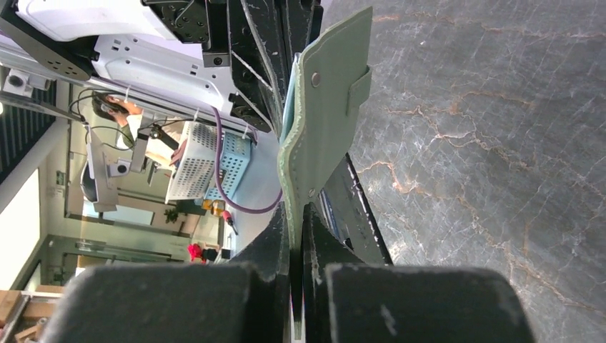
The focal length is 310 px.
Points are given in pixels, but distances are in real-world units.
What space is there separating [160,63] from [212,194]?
1.928 feet

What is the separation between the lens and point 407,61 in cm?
35.8

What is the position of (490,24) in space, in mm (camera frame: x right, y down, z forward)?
(164, -128, 265)

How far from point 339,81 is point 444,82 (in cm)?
21.5

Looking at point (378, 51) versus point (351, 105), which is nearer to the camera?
point (351, 105)

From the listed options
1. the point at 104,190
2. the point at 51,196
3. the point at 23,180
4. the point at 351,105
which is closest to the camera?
the point at 351,105

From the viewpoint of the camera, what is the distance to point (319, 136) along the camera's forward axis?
12.4 centimetres

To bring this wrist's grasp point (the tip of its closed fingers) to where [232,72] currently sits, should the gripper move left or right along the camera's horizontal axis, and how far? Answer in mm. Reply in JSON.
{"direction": "left", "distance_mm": 44}

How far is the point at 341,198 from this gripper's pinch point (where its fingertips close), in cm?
26.8

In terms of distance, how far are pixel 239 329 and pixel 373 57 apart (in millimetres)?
448

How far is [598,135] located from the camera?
0.178 meters

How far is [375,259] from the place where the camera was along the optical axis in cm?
32.2

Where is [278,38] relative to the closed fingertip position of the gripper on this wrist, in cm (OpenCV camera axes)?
(-1.0, -8.7, 1.1)

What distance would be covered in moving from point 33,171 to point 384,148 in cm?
544.7

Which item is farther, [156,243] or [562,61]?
[156,243]

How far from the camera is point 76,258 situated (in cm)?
444.2

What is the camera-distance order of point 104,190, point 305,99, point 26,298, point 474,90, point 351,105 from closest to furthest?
point 305,99 → point 351,105 → point 474,90 → point 104,190 → point 26,298

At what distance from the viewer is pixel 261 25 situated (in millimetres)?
160

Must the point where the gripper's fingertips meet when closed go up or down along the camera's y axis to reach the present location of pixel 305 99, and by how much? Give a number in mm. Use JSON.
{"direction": "up", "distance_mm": 42}

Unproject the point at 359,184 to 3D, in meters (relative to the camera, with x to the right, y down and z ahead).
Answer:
(0.071, 0.015, 0.383)

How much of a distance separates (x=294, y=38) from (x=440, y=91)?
7.61 inches

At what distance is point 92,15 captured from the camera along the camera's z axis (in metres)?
0.315

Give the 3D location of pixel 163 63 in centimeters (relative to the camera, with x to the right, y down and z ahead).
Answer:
(-19.6, -15.5, 43.6)

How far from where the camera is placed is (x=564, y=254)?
17.8 cm

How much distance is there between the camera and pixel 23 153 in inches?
166.81

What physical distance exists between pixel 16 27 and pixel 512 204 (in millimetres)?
505

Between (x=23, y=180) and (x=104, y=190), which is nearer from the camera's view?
(x=104, y=190)
